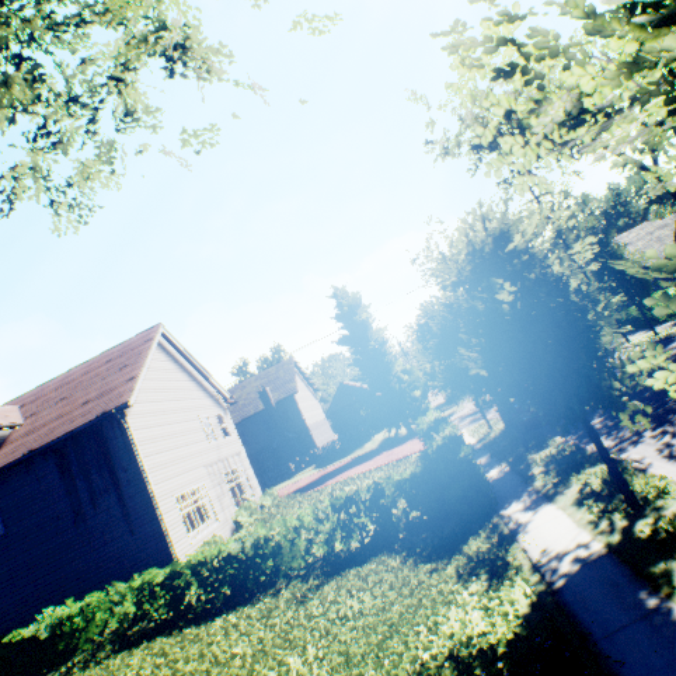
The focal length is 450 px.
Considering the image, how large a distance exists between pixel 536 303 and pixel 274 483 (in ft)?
129

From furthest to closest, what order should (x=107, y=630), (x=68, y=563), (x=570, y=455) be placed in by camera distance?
(x=68, y=563), (x=107, y=630), (x=570, y=455)

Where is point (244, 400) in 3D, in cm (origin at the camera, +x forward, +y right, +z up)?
(4943, -986, -648)

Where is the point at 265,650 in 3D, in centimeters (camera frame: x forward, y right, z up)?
(943, -138, -606)

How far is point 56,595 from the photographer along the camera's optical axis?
18.7m

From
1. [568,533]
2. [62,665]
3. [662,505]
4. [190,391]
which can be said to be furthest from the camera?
[190,391]

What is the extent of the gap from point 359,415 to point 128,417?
28.7 meters

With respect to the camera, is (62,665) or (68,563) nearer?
(62,665)

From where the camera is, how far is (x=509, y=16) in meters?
2.00

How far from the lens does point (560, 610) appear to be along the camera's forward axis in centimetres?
676

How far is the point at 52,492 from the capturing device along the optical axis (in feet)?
62.8

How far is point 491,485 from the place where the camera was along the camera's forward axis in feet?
42.2

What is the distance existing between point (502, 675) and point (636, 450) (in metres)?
7.46

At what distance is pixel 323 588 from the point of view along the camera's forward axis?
38.0 ft

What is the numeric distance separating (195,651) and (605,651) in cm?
886

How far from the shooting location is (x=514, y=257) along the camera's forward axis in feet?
27.9

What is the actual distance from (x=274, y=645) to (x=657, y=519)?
7.51m

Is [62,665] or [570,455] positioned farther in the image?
[62,665]

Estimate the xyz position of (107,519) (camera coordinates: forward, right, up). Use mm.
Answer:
(18679, -8941, -6990)

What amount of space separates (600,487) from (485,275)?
5260 mm

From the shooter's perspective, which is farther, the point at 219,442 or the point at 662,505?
the point at 219,442

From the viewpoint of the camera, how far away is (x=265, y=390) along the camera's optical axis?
4644 centimetres

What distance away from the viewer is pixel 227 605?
43.3ft
